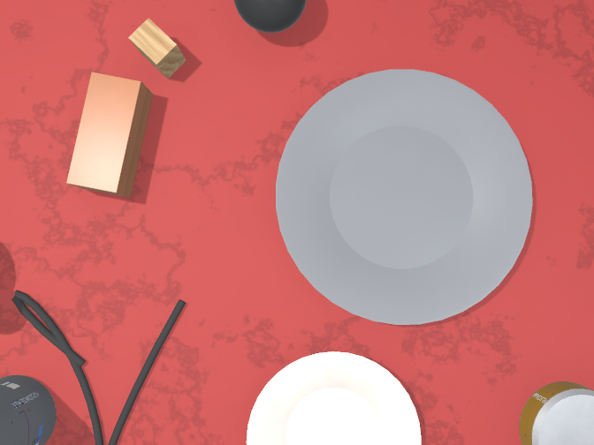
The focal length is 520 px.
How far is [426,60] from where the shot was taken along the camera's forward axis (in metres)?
0.497

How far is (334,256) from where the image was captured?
47.6 cm

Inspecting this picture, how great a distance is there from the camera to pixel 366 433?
47.1cm

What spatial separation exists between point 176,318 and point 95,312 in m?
0.076

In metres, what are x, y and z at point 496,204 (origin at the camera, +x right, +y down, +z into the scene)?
(0.185, -0.017, 0.476)

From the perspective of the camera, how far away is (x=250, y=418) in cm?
46.4

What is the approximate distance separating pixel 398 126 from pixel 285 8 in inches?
5.78

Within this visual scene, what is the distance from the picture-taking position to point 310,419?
47.3 centimetres

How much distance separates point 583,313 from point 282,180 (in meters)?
0.308

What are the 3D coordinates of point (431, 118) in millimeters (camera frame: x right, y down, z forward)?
(127, -98, 485)

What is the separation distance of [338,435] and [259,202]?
0.740 feet

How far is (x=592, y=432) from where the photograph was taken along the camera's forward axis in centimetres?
43.8

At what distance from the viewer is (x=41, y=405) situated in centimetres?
45.6

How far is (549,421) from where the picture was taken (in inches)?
17.29

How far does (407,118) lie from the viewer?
48.7 centimetres

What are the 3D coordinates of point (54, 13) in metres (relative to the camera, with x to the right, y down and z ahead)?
(-0.232, -0.201, 0.505)

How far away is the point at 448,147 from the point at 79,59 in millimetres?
361

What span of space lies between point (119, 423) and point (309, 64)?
0.376 meters
